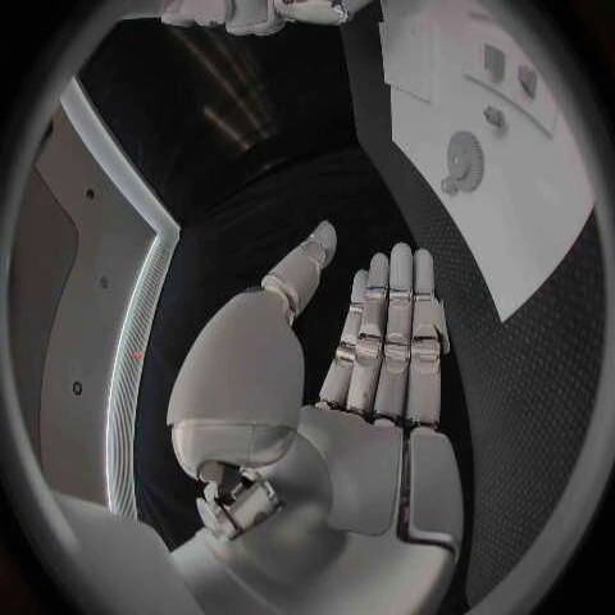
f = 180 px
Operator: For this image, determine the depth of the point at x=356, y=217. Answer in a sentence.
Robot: The photo places the point at x=356, y=217 at a depth of 968 millimetres.
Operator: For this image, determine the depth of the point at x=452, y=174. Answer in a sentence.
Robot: From the lens, the point at x=452, y=174 is about 146 millimetres away.
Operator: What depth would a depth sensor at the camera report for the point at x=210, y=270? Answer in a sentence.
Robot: Seen from the camera, the point at x=210, y=270 lies at a depth of 1119 millimetres.
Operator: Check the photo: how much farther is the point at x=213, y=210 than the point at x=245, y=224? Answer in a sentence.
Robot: Along the optical axis, the point at x=213, y=210 is offset behind the point at x=245, y=224 by 209 millimetres.
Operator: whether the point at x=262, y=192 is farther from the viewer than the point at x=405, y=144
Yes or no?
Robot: Yes.
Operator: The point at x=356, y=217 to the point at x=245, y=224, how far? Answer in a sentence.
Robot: The distance of the point at x=356, y=217 from the point at x=245, y=224 is about 796 millimetres.
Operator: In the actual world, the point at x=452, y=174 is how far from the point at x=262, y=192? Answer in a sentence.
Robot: Taking depth into account, the point at x=452, y=174 and the point at x=262, y=192 are 1419 millimetres apart.
